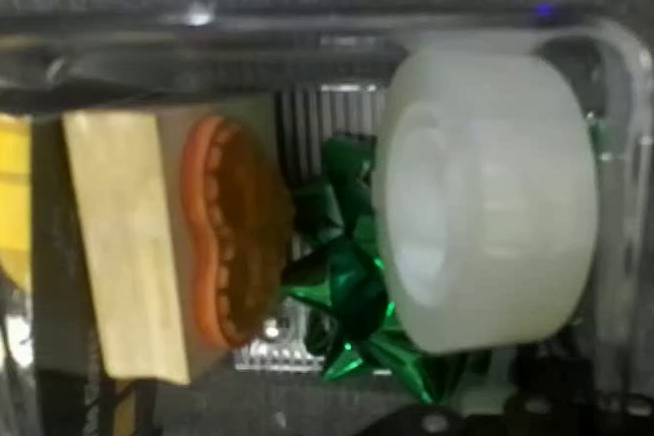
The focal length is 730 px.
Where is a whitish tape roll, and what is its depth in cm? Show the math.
Location: (483, 182)
Edge pixels: (471, 52), (500, 345)
Size in the image = √((500 − 471)² + (345 − 52)²) = 294 px
Real size ≈ 4.8 cm
Distance = focal length × real size / size in the image = 730 × 4.8 / 294 = 11.9 cm
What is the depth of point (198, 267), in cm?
14.1
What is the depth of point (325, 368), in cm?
18.8
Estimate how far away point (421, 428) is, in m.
0.117
